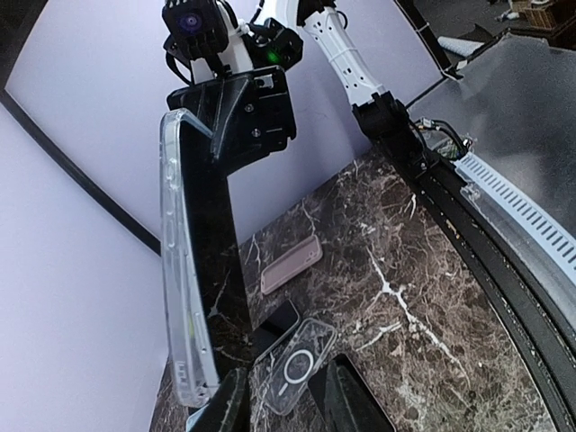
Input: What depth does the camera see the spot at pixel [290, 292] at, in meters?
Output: 0.569 meters.
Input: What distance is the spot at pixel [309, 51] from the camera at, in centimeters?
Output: 67.5 centimeters.
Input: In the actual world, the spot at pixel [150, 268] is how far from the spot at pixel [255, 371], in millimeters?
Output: 584 millimeters.
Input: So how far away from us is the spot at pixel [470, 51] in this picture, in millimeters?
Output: 2175 millimeters.
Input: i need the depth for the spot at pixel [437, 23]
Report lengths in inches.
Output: 125.2 inches.
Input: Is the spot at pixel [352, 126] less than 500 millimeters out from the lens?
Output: No.
